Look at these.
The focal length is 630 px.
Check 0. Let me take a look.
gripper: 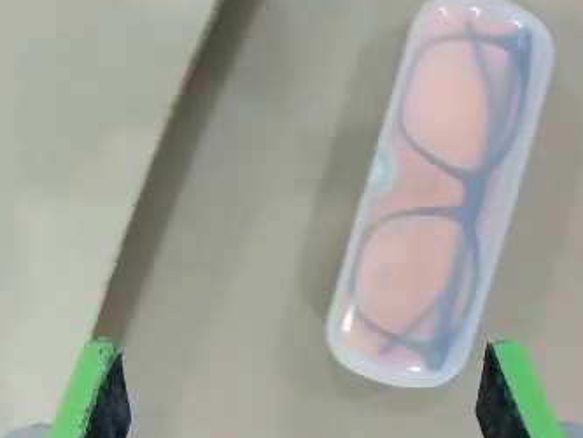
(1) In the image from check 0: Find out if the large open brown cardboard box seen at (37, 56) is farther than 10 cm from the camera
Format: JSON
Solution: {"answer": true}
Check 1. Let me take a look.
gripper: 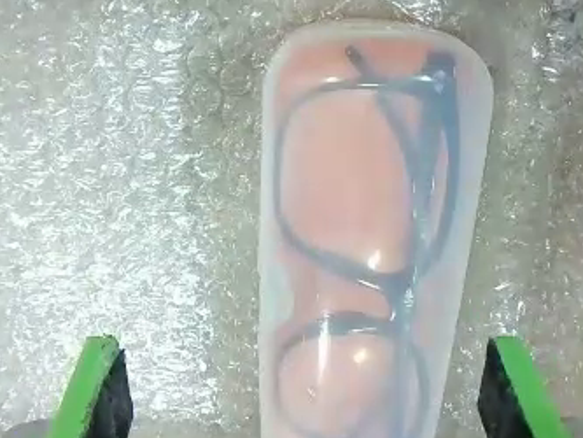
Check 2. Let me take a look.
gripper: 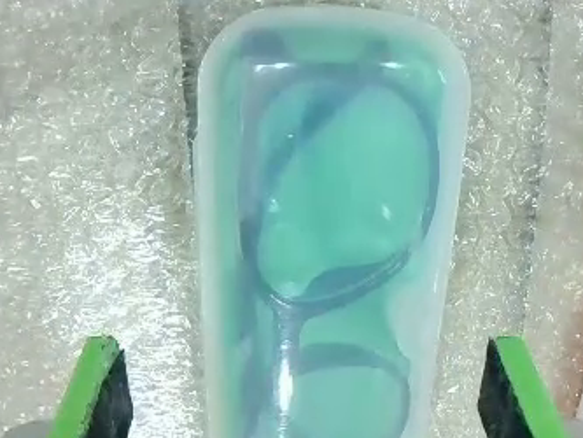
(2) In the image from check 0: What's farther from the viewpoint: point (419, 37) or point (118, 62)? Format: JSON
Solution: {"answer": "point (419, 37)"}
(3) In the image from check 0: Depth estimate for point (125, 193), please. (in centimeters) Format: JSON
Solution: {"answer_cm": 23.1}
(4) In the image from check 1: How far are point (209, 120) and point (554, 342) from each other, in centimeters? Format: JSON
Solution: {"answer_cm": 13.5}
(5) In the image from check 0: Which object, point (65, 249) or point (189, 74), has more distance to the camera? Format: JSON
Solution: {"answer": "point (189, 74)"}
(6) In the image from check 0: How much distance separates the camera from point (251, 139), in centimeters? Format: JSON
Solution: {"answer_cm": 26.5}
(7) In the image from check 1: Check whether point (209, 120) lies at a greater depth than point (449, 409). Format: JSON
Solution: {"answer": false}
